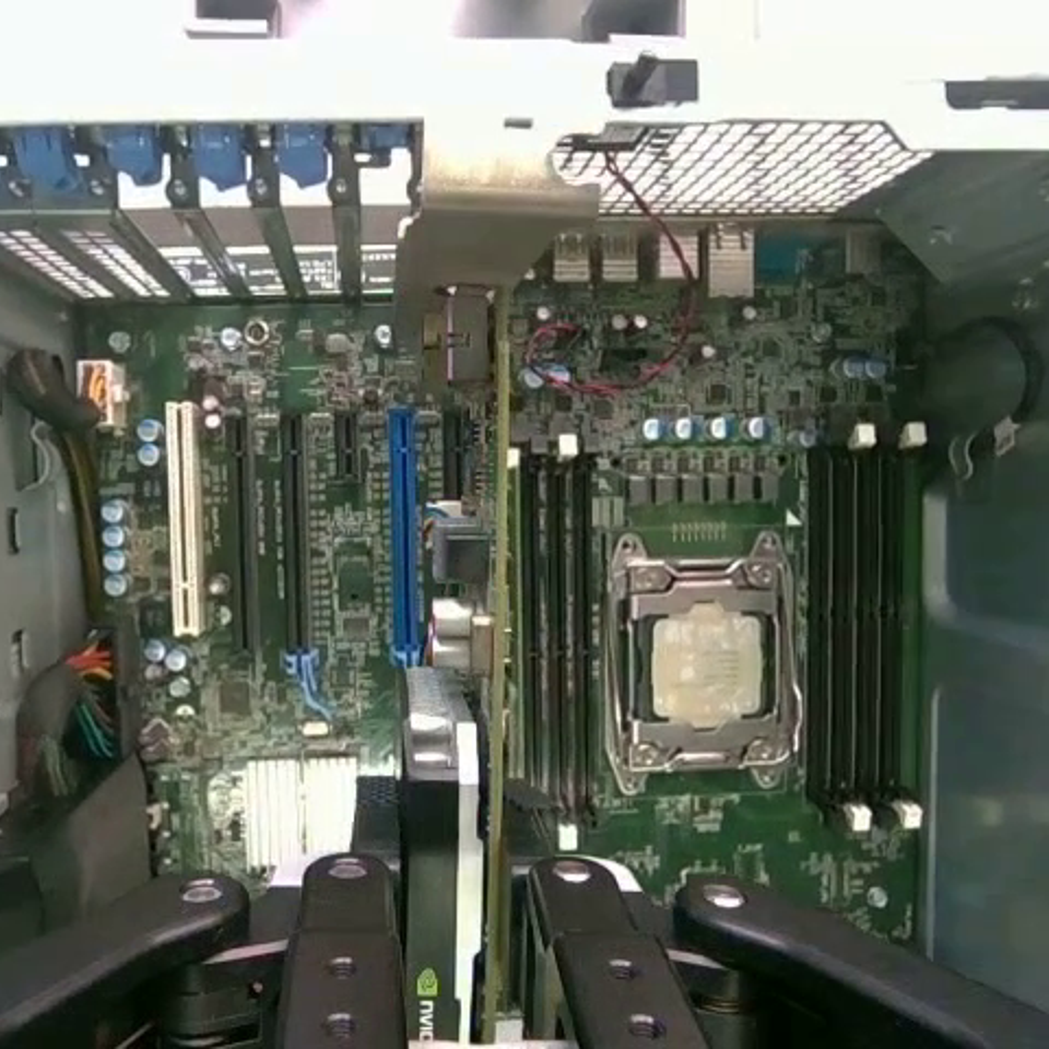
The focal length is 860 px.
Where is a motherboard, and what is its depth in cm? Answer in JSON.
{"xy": [715, 540], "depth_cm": 33.6}
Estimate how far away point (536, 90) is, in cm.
17.8
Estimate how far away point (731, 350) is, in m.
0.33
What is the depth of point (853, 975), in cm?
8.4
